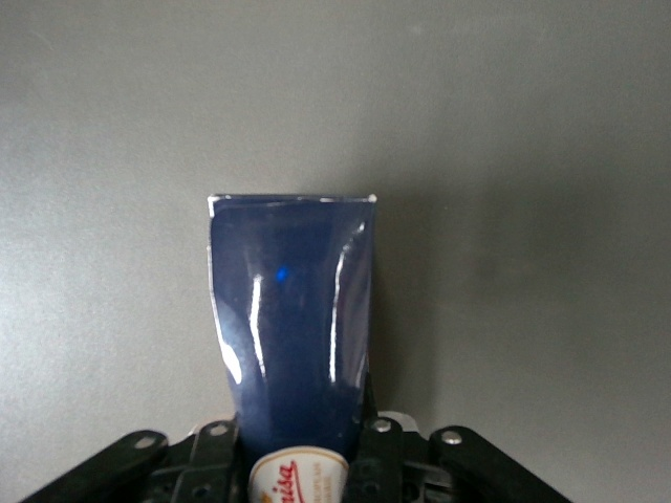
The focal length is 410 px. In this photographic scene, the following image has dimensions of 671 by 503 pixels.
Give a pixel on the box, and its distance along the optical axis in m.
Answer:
(291, 330), 0.105 m

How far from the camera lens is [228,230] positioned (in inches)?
4.20

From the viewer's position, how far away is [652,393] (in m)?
0.214

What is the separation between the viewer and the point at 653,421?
0.709 feet

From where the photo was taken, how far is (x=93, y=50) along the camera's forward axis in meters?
0.220

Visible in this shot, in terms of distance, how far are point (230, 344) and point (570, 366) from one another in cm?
19.1

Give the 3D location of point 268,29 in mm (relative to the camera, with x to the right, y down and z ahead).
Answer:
(-36, -118, 210)

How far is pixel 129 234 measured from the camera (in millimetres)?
230

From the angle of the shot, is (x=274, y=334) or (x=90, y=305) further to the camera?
(x=90, y=305)

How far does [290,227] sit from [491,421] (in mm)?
184

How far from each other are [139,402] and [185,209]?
0.120 meters

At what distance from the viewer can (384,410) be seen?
0.232 metres

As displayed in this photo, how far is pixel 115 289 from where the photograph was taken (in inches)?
9.26

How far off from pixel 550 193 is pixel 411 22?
0.112 m

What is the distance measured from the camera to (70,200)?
9.10 inches

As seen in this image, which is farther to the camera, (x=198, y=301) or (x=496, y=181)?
(x=198, y=301)

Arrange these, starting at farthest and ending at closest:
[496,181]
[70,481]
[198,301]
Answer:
[198,301], [496,181], [70,481]

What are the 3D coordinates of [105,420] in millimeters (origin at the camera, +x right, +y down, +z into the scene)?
(-141, 99, 245)
